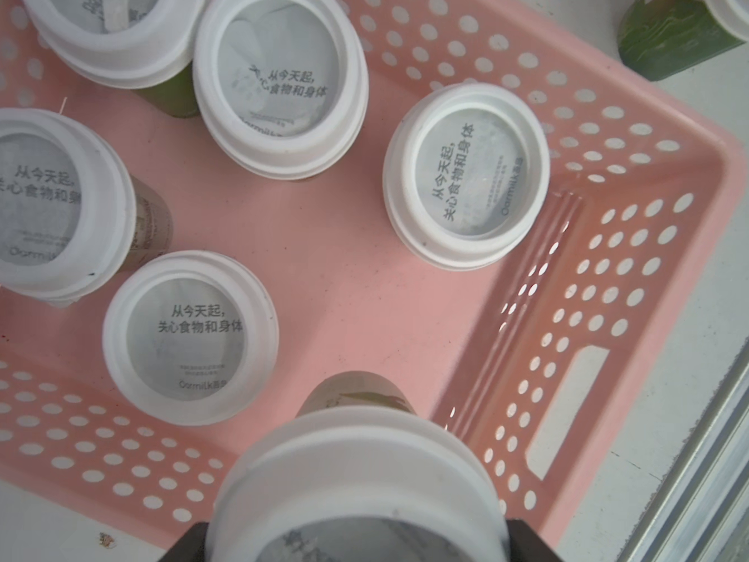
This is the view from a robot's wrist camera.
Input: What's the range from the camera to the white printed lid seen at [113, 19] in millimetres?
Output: 148 millimeters
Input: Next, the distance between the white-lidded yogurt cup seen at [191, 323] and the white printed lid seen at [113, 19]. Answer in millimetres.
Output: 118 millimeters
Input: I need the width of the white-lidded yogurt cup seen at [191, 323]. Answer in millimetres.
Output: 73 millimeters
